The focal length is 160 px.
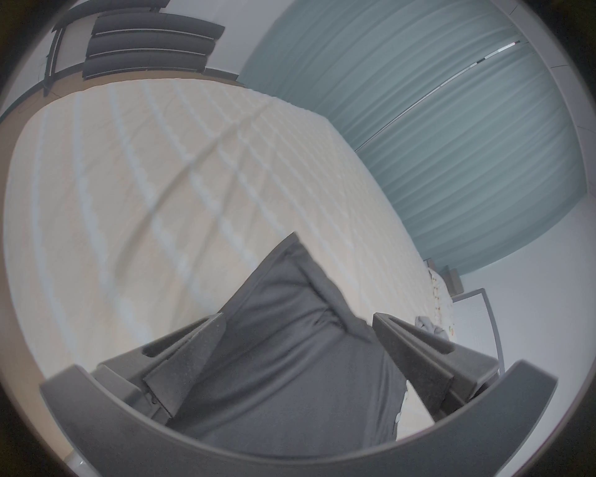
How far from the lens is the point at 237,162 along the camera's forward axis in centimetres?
25.8

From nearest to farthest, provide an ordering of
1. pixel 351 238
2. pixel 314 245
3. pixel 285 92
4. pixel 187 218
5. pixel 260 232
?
pixel 187 218 < pixel 260 232 < pixel 314 245 < pixel 351 238 < pixel 285 92

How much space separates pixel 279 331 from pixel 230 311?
6.6 cm

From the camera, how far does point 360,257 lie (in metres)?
0.39

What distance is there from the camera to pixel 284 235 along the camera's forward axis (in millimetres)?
260

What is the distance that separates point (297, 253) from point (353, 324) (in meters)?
0.16

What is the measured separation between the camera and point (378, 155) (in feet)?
3.90

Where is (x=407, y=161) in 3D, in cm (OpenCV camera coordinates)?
(90.9, -62.9, 109.3)

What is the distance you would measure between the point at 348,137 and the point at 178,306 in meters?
1.55

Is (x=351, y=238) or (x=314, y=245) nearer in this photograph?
(x=314, y=245)

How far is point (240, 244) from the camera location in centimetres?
20.4

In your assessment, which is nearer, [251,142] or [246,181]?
[246,181]

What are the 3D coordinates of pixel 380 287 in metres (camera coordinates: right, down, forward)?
(0.231, 0.136, 0.403)

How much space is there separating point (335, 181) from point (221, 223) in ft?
1.35

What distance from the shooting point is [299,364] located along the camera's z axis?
173 millimetres

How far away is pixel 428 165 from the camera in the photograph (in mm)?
1015

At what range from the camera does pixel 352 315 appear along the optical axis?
250 millimetres

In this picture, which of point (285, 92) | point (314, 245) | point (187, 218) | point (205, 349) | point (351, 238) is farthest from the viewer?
point (285, 92)

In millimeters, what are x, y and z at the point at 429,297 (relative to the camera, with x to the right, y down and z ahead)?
(857, 385, 824)

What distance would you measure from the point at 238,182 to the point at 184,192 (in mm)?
88

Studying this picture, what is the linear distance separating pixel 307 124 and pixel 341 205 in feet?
1.47

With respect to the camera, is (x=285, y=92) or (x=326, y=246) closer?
(x=326, y=246)

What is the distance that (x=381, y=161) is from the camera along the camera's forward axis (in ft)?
3.93
